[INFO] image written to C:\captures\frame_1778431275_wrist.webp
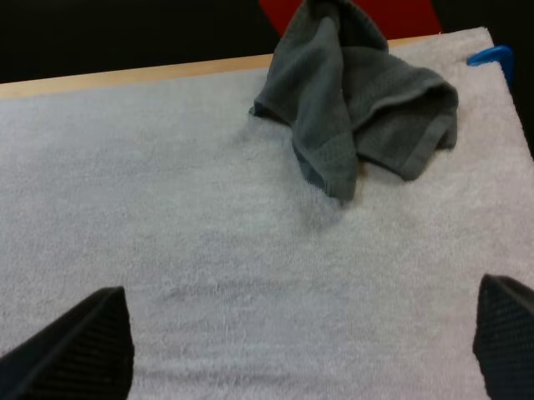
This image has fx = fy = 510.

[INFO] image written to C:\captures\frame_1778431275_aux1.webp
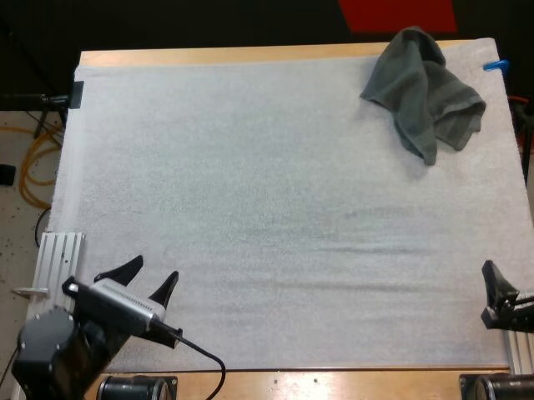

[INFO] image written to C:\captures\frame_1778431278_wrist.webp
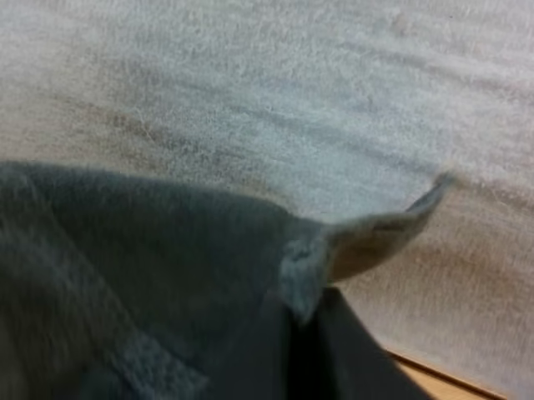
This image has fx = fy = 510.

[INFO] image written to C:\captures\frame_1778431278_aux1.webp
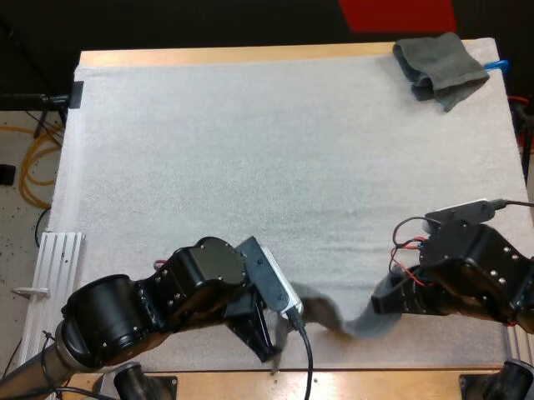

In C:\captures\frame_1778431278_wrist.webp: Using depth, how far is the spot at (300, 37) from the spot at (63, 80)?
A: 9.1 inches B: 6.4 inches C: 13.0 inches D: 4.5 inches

A

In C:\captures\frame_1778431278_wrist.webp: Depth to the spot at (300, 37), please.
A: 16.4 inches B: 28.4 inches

A

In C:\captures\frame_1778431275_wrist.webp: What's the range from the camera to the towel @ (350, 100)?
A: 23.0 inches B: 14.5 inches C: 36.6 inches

A

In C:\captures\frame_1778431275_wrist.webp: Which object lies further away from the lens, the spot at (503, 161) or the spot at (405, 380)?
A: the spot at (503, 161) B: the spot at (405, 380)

A

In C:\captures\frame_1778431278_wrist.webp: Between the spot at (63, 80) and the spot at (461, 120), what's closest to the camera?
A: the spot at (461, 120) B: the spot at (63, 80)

A

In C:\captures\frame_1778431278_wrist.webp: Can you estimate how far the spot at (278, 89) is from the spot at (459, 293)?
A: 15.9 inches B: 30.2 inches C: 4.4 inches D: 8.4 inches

D

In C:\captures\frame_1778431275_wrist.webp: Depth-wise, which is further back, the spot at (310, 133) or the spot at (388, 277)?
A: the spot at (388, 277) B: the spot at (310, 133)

B

